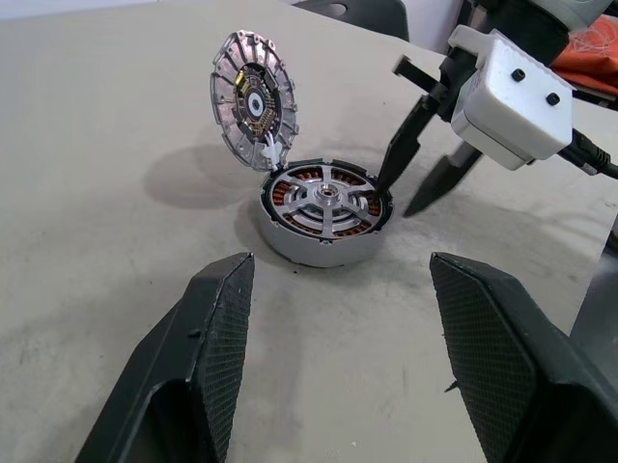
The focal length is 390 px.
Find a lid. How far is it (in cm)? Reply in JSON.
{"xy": [252, 87], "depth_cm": 23.2}
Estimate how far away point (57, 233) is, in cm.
24.4
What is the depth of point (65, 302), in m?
0.207
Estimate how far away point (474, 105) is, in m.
0.161
